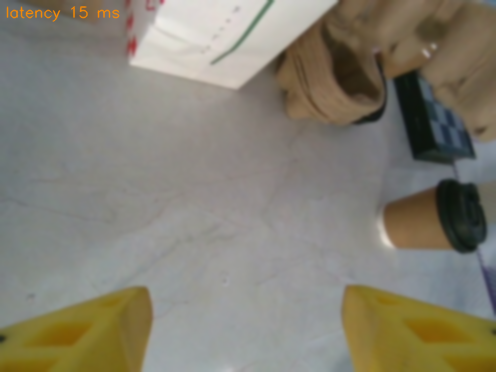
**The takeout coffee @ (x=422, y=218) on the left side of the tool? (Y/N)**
N

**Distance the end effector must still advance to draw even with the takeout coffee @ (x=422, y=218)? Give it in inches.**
Approx. 9.2 inches

